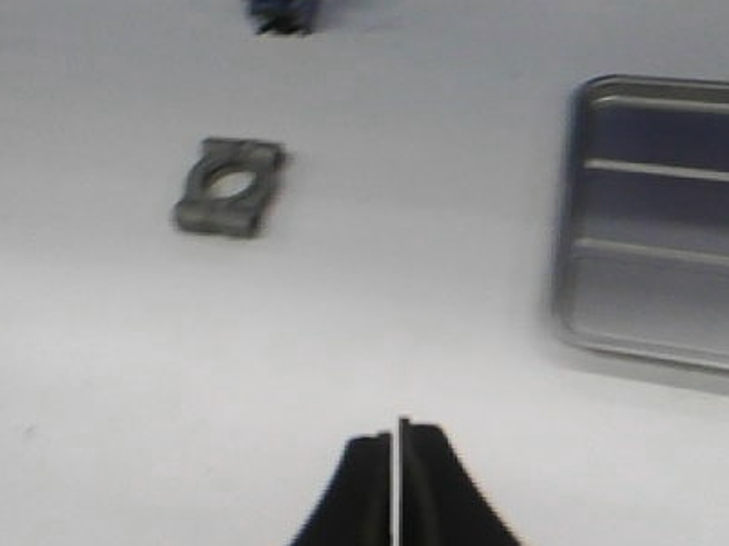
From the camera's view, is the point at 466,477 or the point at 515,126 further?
the point at 515,126

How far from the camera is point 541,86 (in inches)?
16.47

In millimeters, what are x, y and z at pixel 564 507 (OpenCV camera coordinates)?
(69, 80, 305)

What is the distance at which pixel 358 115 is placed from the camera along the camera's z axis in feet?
1.400

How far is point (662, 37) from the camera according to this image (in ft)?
1.390

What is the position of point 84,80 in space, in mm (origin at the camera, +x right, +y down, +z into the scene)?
(-147, -101, 472)

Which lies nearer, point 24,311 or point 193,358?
point 193,358

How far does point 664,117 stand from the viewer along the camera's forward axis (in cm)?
39.3

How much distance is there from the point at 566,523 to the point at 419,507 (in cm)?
22.6

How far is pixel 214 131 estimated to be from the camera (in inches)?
17.15

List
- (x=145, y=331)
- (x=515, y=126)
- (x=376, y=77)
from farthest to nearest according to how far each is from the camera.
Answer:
(x=376, y=77)
(x=515, y=126)
(x=145, y=331)

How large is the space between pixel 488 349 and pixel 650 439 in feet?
0.222

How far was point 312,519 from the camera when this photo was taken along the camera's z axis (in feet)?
0.300

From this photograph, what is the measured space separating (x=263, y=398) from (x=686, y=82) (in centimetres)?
23.0

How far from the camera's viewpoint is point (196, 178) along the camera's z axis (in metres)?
0.407

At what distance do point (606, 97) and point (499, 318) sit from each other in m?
0.125

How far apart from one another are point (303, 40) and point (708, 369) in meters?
0.263

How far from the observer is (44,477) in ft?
1.129

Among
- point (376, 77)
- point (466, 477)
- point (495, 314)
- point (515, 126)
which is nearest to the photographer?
point (466, 477)

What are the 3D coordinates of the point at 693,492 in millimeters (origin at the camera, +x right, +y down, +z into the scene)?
(111, 74, 300)

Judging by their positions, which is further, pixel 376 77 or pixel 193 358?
pixel 376 77

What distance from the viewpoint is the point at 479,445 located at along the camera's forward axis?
0.322 meters

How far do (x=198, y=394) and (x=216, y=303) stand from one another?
42mm
